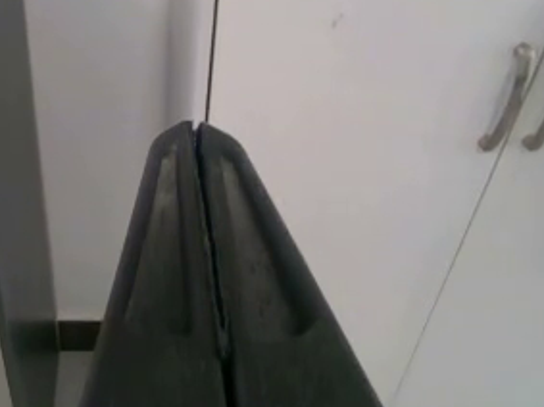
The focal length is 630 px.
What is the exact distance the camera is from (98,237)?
2.871ft

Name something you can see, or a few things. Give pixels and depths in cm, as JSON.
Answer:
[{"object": "door", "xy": [358, 164], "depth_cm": 51.4}]

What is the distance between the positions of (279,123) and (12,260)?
303mm

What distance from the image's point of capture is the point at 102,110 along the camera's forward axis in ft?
2.427

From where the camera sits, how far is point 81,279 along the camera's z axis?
0.926 metres

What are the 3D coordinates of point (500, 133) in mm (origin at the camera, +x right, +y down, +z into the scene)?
(164, -53, 506)

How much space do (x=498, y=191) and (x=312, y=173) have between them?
16.0cm

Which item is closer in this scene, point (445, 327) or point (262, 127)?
point (262, 127)

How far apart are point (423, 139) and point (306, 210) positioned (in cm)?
10.6

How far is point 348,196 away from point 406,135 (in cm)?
6.8

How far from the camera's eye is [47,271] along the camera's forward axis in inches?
33.15

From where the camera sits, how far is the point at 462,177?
0.545 m

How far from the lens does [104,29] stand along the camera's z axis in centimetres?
67.6

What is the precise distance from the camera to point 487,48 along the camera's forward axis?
0.468 metres

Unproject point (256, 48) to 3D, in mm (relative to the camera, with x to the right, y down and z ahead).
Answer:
(-12, -104, 427)

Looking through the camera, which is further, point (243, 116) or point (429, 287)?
point (429, 287)

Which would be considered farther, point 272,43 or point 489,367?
point 489,367

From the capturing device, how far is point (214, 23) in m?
0.409
